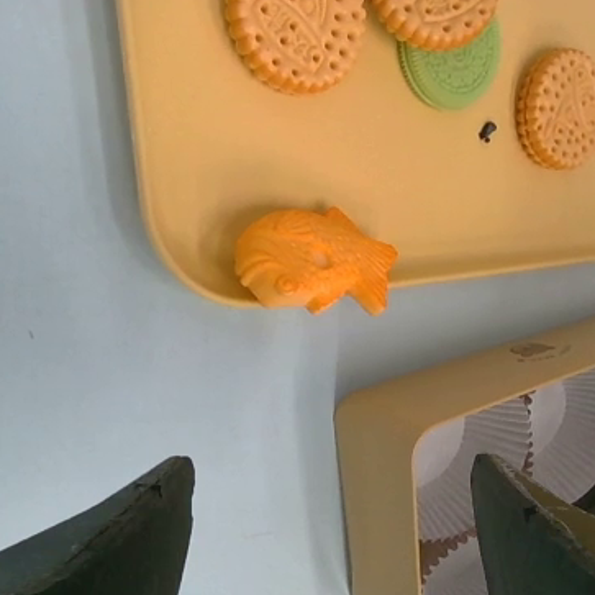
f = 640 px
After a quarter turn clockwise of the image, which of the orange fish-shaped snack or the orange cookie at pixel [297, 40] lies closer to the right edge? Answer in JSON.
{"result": "the orange cookie"}

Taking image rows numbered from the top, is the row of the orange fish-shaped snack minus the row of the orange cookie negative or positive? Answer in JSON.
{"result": "positive"}

